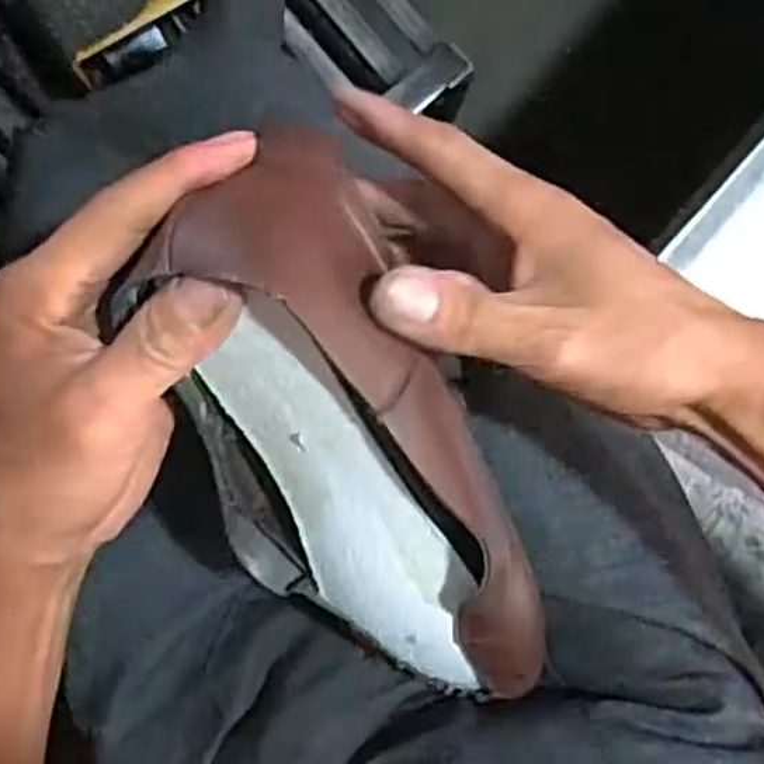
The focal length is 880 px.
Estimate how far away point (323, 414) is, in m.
0.297
